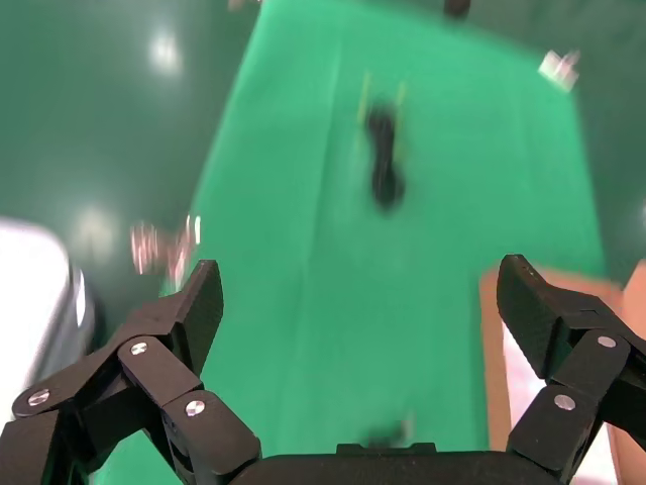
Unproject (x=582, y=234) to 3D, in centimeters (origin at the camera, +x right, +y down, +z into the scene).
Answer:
(39.3, -1.1, 65.5)

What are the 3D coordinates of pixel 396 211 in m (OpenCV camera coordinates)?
(0.097, -0.041, 0.584)

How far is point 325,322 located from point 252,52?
1.347ft

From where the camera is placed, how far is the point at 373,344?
0.50 metres

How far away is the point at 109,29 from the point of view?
59.8 cm

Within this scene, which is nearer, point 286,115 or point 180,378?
point 180,378

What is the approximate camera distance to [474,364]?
0.52m

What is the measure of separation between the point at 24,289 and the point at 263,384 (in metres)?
0.25

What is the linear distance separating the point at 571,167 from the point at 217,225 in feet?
1.89

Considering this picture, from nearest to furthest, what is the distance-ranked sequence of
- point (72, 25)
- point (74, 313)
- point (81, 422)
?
point (81, 422) < point (74, 313) < point (72, 25)

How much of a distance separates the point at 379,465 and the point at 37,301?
454mm

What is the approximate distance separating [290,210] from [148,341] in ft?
1.47

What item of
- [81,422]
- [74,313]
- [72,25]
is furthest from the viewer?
[72,25]

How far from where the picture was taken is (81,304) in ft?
1.44

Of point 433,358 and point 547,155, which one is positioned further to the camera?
point 547,155

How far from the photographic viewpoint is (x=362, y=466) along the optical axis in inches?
2.60

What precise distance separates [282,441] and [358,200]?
0.993 ft

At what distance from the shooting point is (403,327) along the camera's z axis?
516 millimetres

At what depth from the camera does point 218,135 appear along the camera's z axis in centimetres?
56.8

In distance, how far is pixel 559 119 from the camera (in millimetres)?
755

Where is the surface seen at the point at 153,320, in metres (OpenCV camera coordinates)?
(-0.043, 0.020, 0.112)

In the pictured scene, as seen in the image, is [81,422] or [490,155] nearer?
[81,422]

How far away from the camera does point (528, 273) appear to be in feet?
0.43
